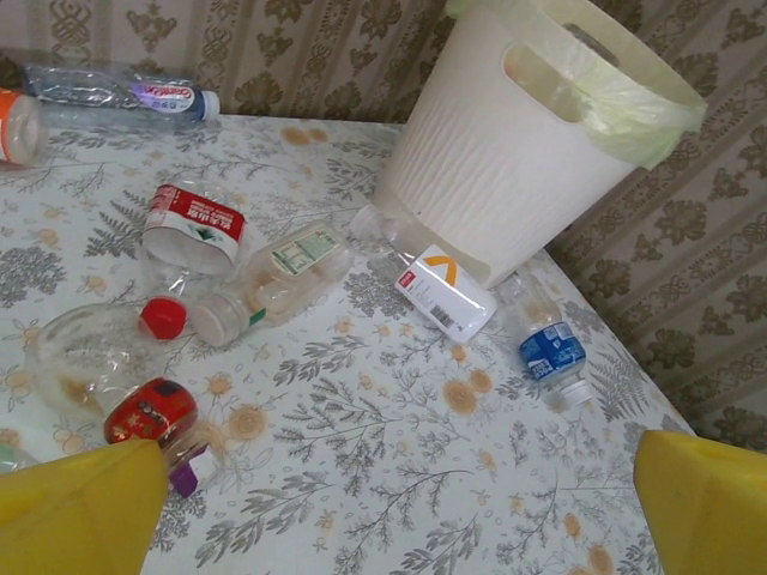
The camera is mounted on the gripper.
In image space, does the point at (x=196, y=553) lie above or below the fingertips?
In the image, the point at (x=196, y=553) is below the fingertips.
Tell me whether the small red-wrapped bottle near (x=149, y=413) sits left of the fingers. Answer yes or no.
Yes.
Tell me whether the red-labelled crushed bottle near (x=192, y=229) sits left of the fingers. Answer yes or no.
Yes.
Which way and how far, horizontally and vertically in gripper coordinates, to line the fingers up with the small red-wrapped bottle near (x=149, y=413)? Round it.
Aligning the claw with the small red-wrapped bottle near (x=149, y=413) in the gripper's own frame takes 15 cm to the left and 13 cm down.
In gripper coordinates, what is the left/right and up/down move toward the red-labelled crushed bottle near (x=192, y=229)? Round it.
Go 17 cm to the left and 6 cm down.
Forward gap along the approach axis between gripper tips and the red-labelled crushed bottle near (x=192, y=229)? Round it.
32 cm in the pointing direction.
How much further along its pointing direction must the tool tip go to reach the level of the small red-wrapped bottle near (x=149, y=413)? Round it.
Approximately 16 cm.
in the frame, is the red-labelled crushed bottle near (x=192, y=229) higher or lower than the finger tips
In the frame, the red-labelled crushed bottle near (x=192, y=229) appears higher than the finger tips.
